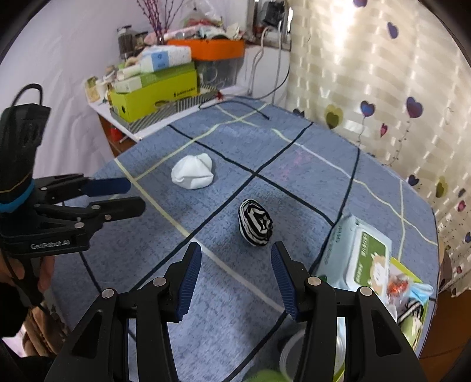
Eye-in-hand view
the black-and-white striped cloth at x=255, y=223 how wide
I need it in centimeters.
About 4.6 cm

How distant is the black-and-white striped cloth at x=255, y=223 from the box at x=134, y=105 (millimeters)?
About 465 mm

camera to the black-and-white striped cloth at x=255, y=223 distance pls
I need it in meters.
About 0.232 m

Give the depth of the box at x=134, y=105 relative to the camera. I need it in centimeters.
About 40.6 cm

